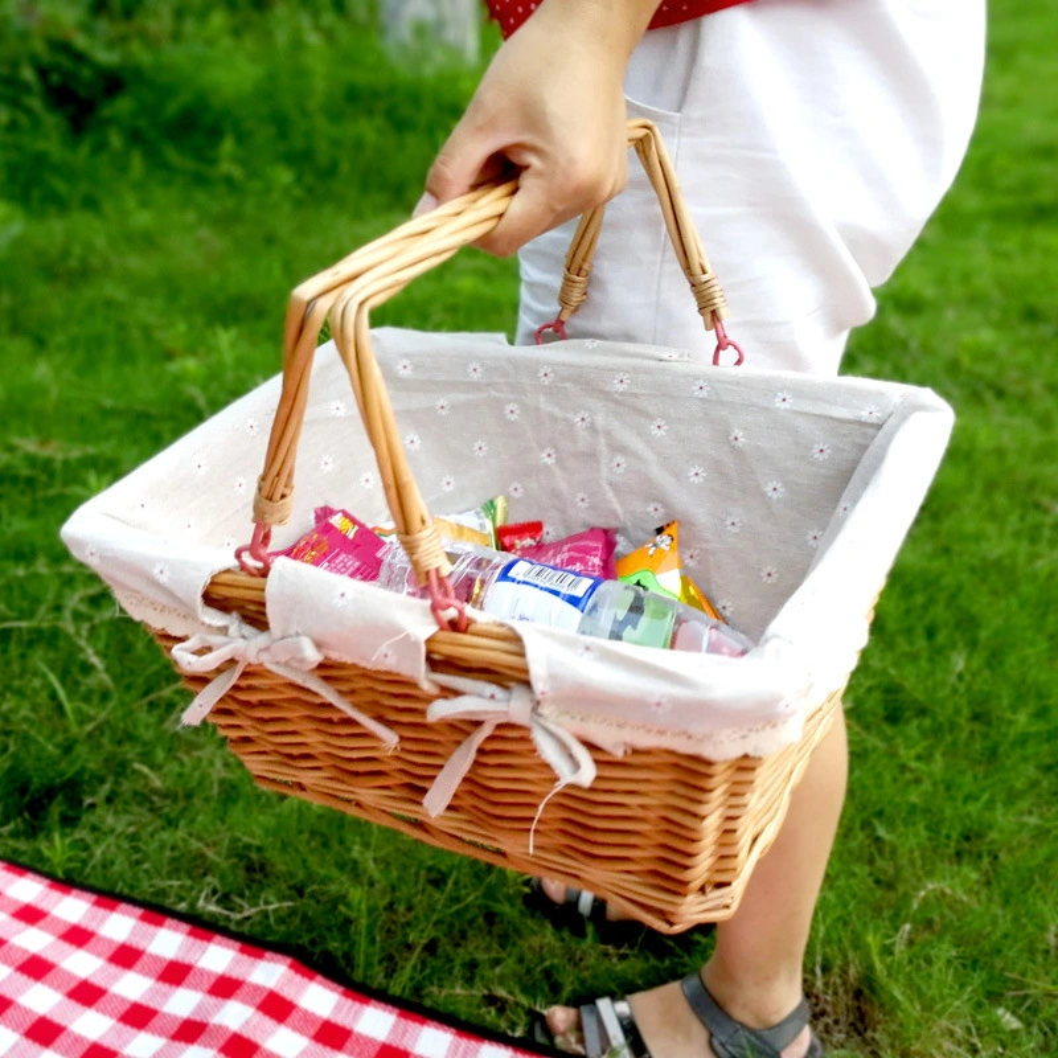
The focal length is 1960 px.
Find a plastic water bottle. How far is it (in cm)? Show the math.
Position in the image: (569, 602)
Endpoints: (384, 560), (751, 644)
Size in pixels = sqrt((751 - 384)**2 + (644 - 560)**2) = 376 px
Physical size ~ 20.7 cm
Depth = focal length * physical size / size in pixels = 1960 * 20.7 / 376 = 107.9 cm
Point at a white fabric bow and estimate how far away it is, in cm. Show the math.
Position in the image: (267, 656)
Endpoints: (172, 651), (394, 733)
Size in pixels = sqrt((394 - 172)**2 + (733 - 651)**2) = 237 px
Physical size ~ 11.8 cm
Depth = focal length * physical size / size in pixels = 1960 * 11.8 / 237 = 97.6 cm
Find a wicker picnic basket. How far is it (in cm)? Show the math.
Position in the image: (335, 763)
Endpoints: (341, 261), (659, 929)
Size in pixels = sqrt((659 - 341)**2 + (929 - 261)**2) = 740 px
Physical size ~ 36.7 cm
Depth = focal length * physical size / size in pixels = 1960 * 36.7 / 740 = 97.2 cm
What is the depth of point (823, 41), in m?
1.117
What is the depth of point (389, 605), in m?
0.920
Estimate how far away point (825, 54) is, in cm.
111.9
